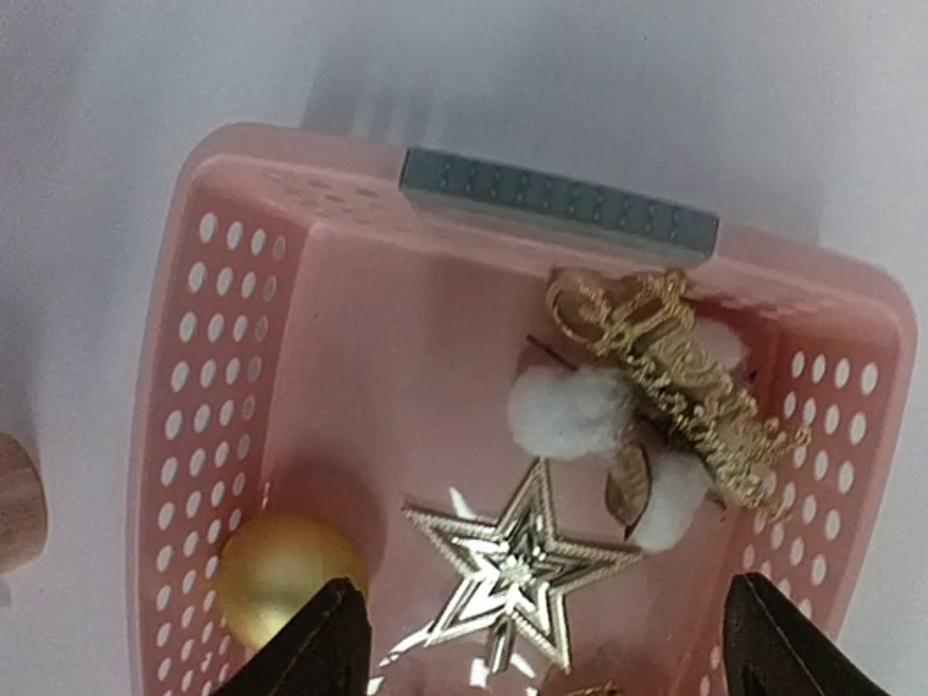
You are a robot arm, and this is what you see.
Moving the silver star over to the gold script ornament requires a horizontal shift in the frame to the right.
Judged by distance to the camera, the grey label versus the silver star is closer.
The vertical direction in the picture that takes the gold ball to the basket located at 238,340 is up.
In this photo, the way the gold ball must go, left or right, to reach the silver star is right.
Which way the silver star moves to reach the basket located at 238,340, left or right in the image: left.
